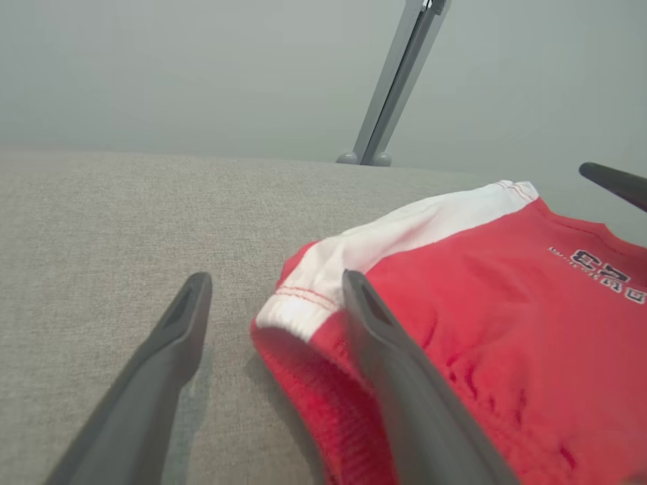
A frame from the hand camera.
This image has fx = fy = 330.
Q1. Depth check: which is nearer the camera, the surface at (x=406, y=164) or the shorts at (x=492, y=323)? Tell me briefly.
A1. The shorts at (x=492, y=323), by the look of it.

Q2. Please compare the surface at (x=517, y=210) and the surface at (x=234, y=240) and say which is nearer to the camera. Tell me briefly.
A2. The surface at (x=234, y=240) is nearer the lens.

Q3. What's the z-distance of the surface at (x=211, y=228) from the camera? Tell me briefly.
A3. It's about 18.9 cm away.

